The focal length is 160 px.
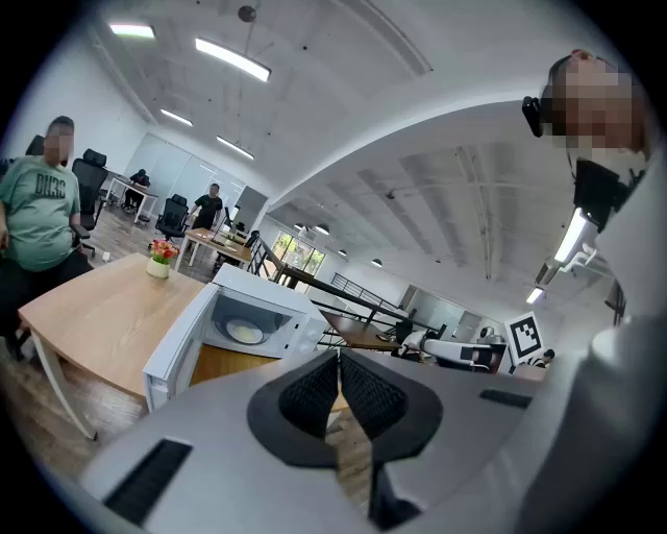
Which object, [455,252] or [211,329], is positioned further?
[455,252]

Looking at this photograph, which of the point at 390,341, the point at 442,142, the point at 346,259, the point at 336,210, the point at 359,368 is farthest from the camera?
the point at 346,259

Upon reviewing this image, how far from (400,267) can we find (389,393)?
20.181 feet

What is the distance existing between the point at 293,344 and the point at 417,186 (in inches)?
131.27

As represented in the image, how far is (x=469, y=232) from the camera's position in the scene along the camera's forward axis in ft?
9.66

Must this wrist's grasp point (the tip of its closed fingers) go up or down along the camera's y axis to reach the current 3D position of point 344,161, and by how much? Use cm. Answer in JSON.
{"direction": "up", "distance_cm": 107.3}

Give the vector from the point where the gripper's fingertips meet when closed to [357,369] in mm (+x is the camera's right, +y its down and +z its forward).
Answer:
(5, 5, -27)

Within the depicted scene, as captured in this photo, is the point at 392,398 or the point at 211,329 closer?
the point at 392,398

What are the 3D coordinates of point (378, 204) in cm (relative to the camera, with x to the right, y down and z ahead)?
(115.6, -173.9, 396.4)

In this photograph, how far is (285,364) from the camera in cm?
8.1

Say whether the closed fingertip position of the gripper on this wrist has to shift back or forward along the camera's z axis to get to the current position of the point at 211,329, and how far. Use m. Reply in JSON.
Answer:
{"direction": "forward", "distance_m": 0.363}

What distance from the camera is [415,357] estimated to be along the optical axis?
2.17 meters

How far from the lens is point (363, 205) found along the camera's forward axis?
4.38m

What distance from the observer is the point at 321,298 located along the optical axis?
615.7 cm

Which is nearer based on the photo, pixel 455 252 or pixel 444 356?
pixel 444 356

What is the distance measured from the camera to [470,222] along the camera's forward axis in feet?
8.75

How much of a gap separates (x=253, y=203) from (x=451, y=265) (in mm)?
6966

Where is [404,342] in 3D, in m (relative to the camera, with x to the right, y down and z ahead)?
(1.102, 1.161, 2.264)

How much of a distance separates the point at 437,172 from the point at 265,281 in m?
3.00

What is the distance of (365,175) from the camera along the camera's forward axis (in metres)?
3.17

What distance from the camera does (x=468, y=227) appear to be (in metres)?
2.85

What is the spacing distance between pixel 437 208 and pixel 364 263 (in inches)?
148.29

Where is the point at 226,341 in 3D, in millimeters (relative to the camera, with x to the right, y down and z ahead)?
(-392, 259, 472)

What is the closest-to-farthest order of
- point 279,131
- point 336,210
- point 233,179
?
point 279,131 → point 233,179 → point 336,210

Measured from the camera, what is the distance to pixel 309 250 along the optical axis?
5812 millimetres

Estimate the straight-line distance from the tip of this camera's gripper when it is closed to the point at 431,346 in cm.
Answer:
17.7

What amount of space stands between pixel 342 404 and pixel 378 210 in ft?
14.64
